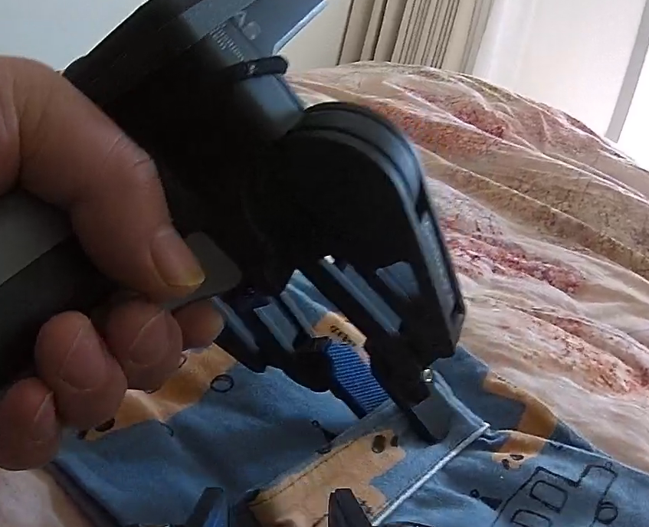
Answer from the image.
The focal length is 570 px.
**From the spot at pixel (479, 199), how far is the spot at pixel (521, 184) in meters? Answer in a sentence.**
It comes to 0.093m.

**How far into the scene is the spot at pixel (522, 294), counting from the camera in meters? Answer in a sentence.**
I'd estimate 0.425m.

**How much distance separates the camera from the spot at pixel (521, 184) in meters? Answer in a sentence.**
That's 0.688m.

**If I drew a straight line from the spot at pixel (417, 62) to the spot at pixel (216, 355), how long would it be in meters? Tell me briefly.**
2.591m or so.

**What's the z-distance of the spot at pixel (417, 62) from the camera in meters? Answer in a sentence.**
It's 2.591m away.

